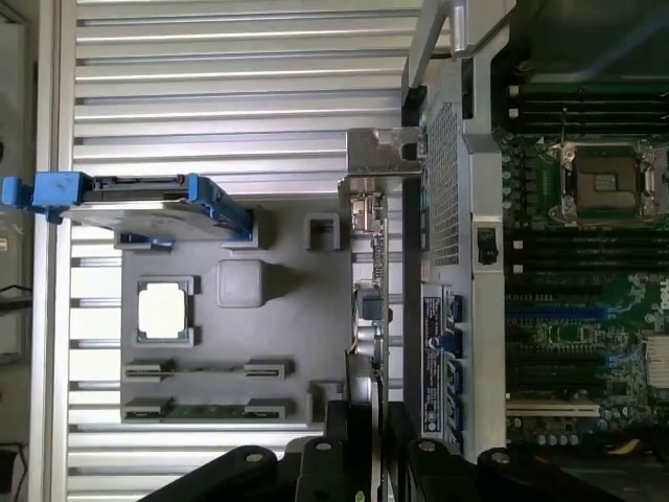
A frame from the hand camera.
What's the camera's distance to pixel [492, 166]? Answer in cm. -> ~21.7 centimetres
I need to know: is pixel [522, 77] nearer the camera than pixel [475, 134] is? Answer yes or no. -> no
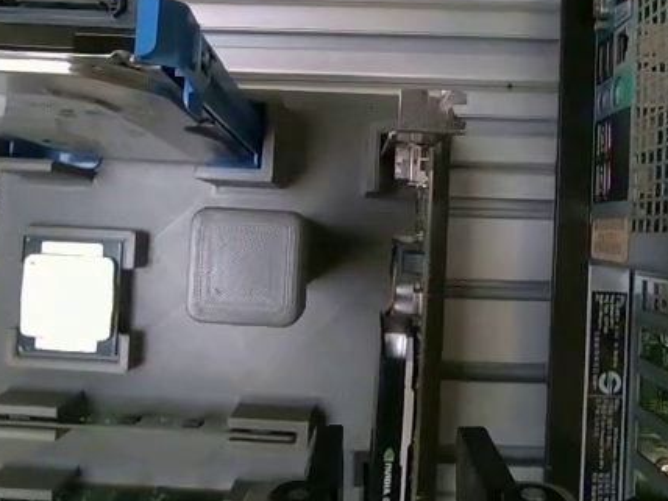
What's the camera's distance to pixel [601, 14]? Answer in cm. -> ~25.7 centimetres
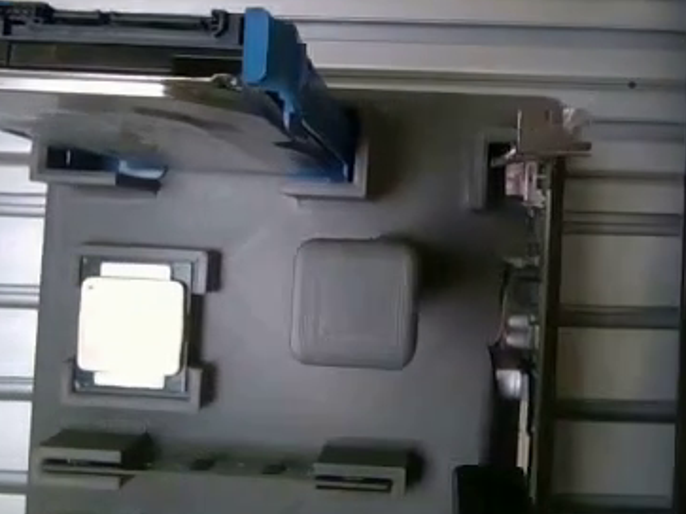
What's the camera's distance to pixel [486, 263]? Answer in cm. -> ~30.6 centimetres
